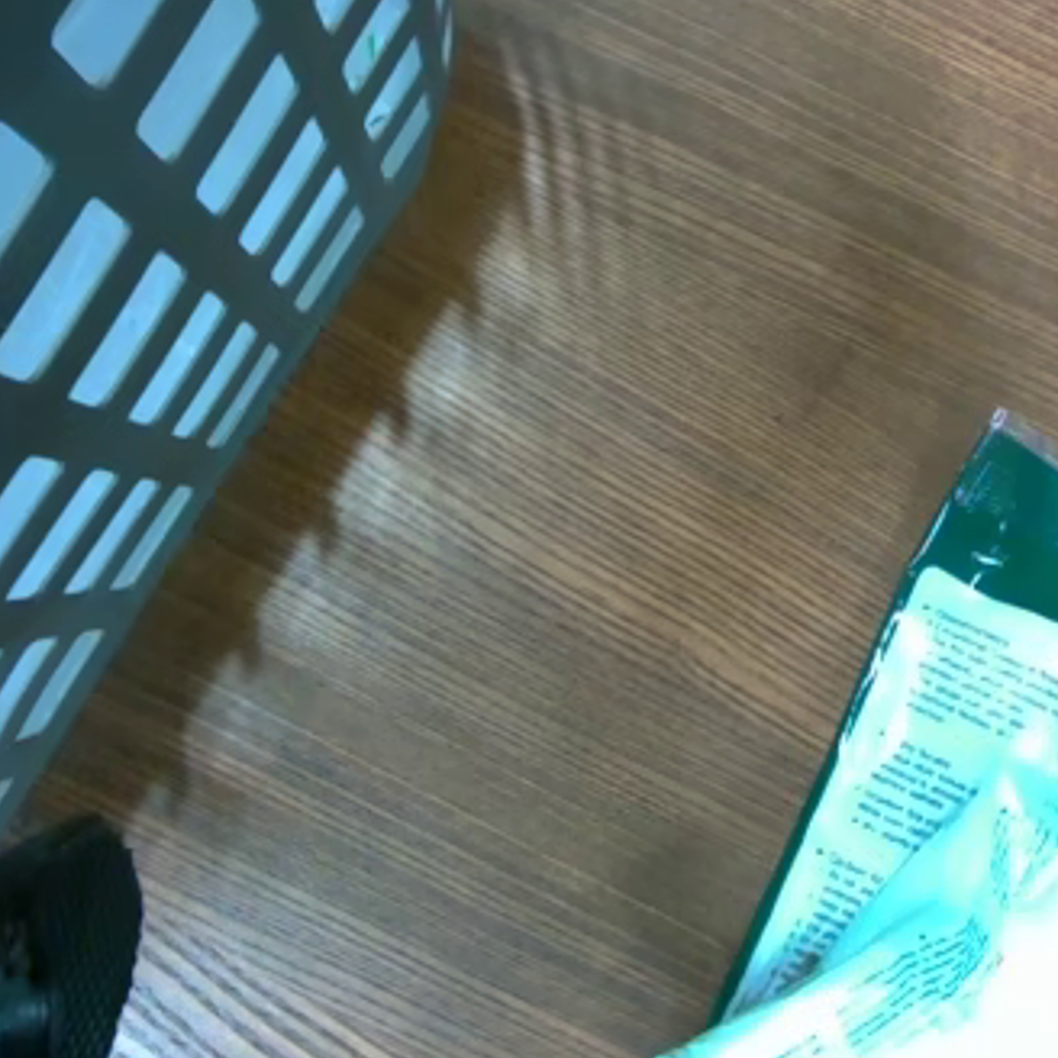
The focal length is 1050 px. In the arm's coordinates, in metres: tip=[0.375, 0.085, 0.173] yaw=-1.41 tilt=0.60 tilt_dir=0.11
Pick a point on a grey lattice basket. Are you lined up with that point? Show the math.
Grey lattice basket: at (40, 140)
Going straight down, the gripper lands at: (654, 726)
Gap right in the image ≈ -0.073 m
Gap up in the image ≈ 0.078 m
Image right, in the arm's axes = (cos(yaw), sin(yaw)) = (cos(-1.41), sin(-1.41)) = (0.160, -0.987)
Image up, in the arm's axes = (-sin(yaw), cos(yaw)) = (0.987, 0.160)
Move = gap right × image right + gap up × image up = -0.073 × (0.160, -0.987) + 0.078 × (0.987, 0.160) = (0.065, 0.085) m
New position = tip + move = (0.375, 0.085) + (0.065, 0.085) = (0.440, 0.170) m
Length of the move = √(0.065² + 0.085²) = 0.107 m
Lined up (within 0.02 m)? 0.107 ≥ 0.02, so no
